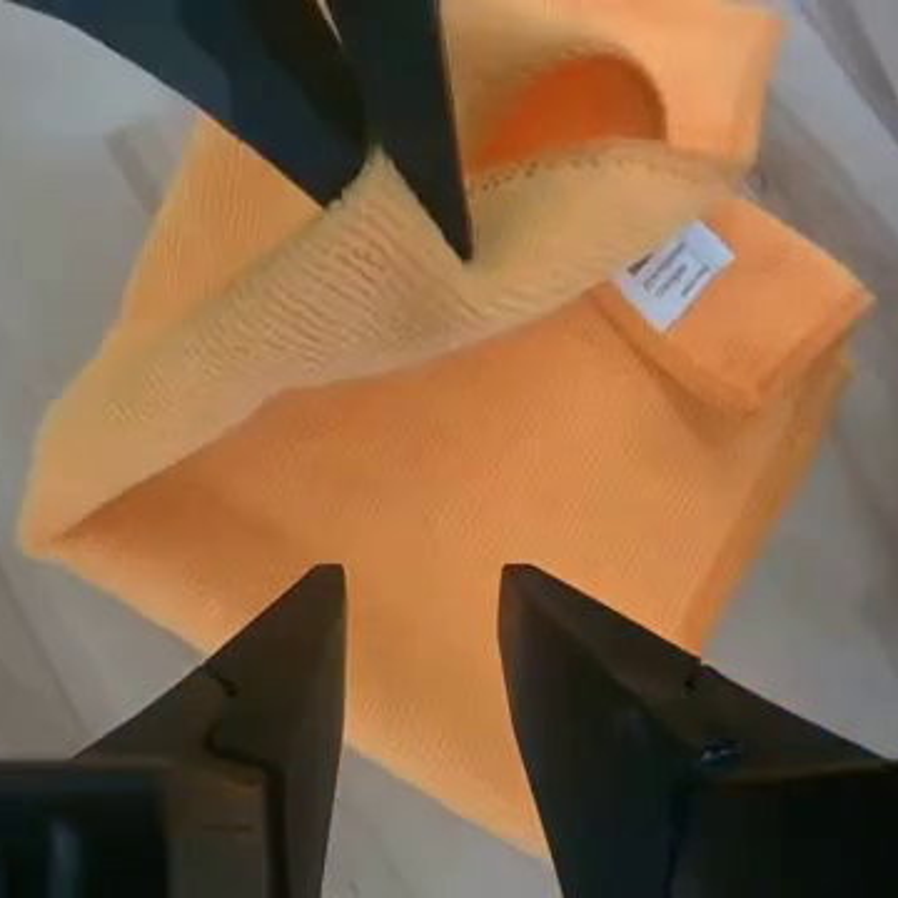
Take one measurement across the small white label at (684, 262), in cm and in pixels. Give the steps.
Real size ≈ 2.9 cm
Opposite edges: (637, 310), (714, 232)
Apparent size = sqrt((714 - 637)^2 + (310 - 232)^2) = 110 px
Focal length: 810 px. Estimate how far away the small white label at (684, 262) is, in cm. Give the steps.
Depth = focal length * real size / apparent size = 810 * 2.9 / 110 = 21.4 cm
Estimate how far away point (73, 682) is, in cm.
19.6
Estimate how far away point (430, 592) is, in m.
0.199
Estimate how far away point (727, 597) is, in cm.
20.7
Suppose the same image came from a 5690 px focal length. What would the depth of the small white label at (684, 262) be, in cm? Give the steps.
Depth = focal length * real size / apparent size = 5690 * 2.9 / 110 = 150.0 cm
